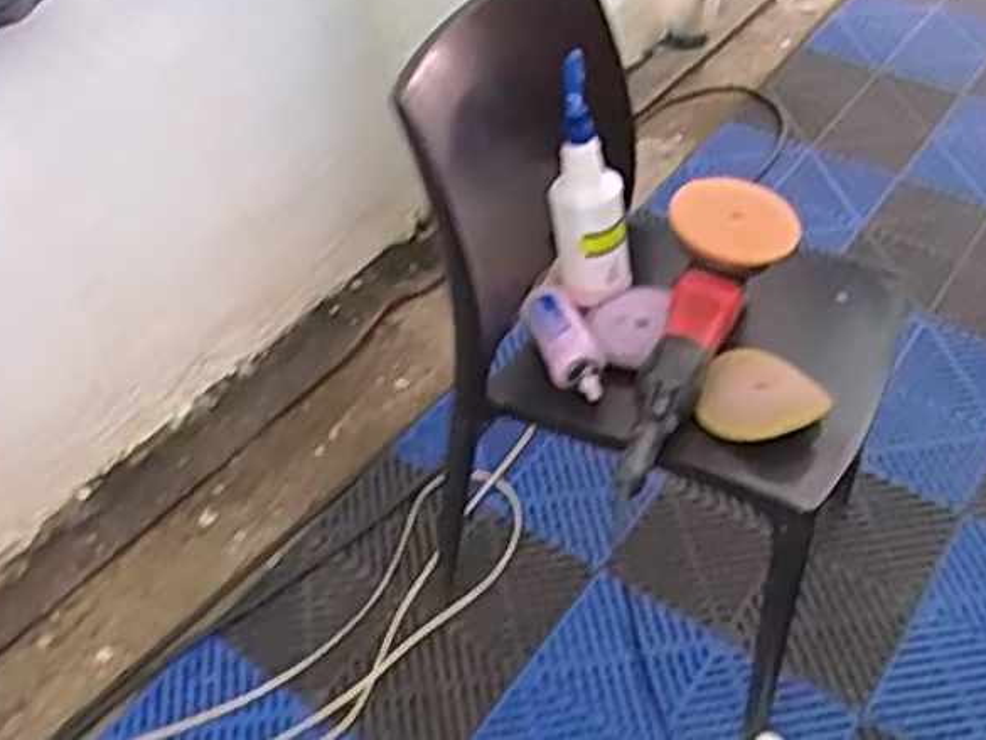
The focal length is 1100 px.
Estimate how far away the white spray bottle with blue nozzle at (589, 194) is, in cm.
128.7
